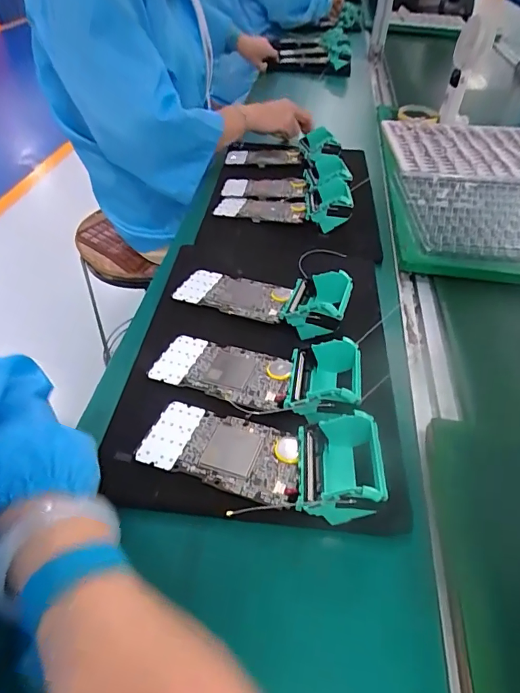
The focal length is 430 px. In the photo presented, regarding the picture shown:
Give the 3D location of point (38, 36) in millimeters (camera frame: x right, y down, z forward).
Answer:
(-343, -480, 671)

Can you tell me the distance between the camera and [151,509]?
0.330m

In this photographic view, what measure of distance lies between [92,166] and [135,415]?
2.114 ft

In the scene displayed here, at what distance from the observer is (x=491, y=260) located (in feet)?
1.844

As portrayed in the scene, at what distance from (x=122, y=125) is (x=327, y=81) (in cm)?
97.4

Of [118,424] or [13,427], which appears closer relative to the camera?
[13,427]

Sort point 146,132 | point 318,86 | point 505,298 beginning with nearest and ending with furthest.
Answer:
point 505,298 < point 146,132 < point 318,86

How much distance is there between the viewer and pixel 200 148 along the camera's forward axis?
726 mm

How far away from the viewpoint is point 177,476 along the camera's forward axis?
33.5 centimetres

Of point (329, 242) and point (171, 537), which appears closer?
point (171, 537)

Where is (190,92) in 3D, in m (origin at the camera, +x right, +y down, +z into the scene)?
(-0.119, -0.438, 0.747)

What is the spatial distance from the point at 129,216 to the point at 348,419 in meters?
0.731

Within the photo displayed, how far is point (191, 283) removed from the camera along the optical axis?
0.512 m

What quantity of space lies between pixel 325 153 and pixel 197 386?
21.86 inches

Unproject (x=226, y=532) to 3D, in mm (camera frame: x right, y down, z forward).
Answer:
(-25, 140, 327)

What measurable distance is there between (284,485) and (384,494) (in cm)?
7.5

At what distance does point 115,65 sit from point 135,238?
0.344 m

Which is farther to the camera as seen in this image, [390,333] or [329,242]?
[329,242]

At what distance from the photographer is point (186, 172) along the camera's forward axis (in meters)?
0.737

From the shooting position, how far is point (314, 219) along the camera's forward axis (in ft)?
2.016

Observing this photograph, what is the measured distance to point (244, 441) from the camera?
35.7 centimetres

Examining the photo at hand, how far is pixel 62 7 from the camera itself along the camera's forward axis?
0.620 m

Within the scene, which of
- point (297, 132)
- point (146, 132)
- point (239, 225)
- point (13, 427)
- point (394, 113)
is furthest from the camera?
point (394, 113)
